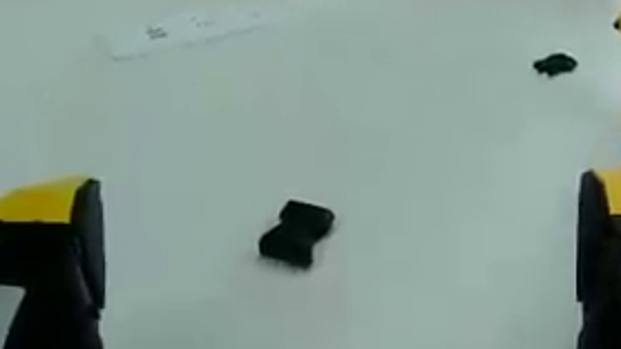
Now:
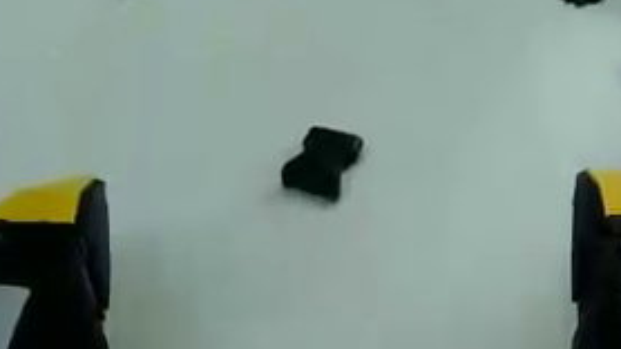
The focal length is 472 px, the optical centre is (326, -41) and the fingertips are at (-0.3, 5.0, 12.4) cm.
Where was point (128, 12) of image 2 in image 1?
[118, 71]
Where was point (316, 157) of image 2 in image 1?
[290, 229]
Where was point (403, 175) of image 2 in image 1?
[376, 243]
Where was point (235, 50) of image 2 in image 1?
[220, 121]
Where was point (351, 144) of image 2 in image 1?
[323, 217]
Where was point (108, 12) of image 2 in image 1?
[98, 68]
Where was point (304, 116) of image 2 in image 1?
[281, 189]
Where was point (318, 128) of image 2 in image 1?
[294, 202]
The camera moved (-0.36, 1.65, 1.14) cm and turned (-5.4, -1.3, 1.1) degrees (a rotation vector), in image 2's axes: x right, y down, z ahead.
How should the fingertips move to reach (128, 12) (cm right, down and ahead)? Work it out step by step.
Same point in image 1: (118, 71)
Lens distortion: too large to triangulate
Estimated depth ≈ 25.7 cm
Right of the camera ≈ -11.5 cm
Down from the camera ≈ 3.1 cm
Offset = (right, down, depth) - fingertips = (-11.5, 3.1, 25.7) - (-0.3, 5.0, 12.4) = (-11.2, -1.9, 13.3) cm
Would the fingertips close on that exact spot? no
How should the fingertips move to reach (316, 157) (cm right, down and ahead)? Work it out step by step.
Same point in image 1: (290, 229)
Lens distortion: too large to triangulate
Estimated depth ≈ 14.5 cm
Right of the camera ≈ -0.3 cm
Down from the camera ≈ 6.5 cm
Offset = (right, down, depth) - fingertips = (-0.3, 6.5, 14.5) - (-0.3, 5.0, 12.4) = (0.0, 1.5, 2.1) cm
Would the fingertips close on that exact spot? no
